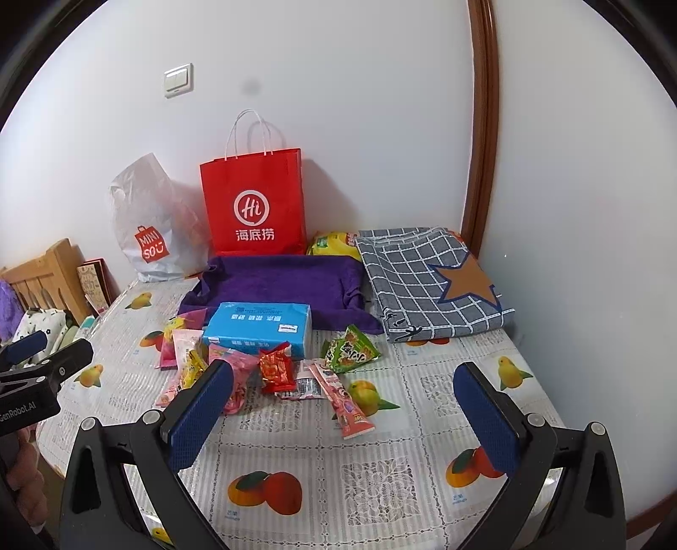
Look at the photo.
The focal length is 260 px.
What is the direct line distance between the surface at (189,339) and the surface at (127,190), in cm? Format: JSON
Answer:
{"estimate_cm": 38.2}
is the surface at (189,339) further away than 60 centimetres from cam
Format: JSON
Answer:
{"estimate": false}
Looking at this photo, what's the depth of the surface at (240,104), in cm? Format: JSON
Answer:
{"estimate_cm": 48.9}
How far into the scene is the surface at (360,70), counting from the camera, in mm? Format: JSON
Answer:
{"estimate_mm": 467}
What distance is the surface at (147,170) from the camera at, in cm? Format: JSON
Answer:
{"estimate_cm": 41.2}
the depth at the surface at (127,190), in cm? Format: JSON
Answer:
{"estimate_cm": 39.2}
